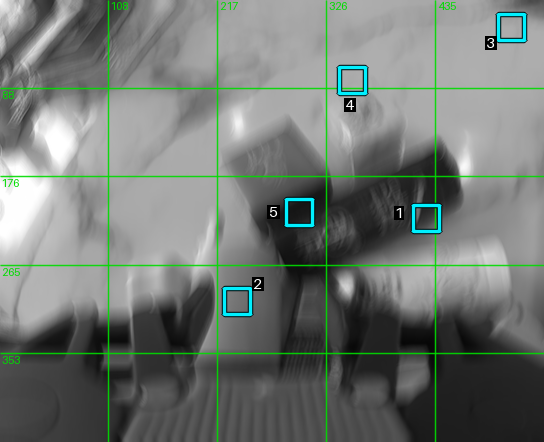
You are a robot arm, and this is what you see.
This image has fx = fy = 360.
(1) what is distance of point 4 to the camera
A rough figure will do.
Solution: Approx. 31 centimeters
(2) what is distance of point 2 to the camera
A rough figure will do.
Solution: Approx. 19 centimeters
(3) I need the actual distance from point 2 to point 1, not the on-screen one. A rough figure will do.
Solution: Approx. 13 centimeters
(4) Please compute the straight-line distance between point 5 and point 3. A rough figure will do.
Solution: Approx. 36 centimeters
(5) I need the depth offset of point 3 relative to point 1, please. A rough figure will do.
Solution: Approx. 9 centimeters
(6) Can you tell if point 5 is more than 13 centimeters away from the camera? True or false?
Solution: True
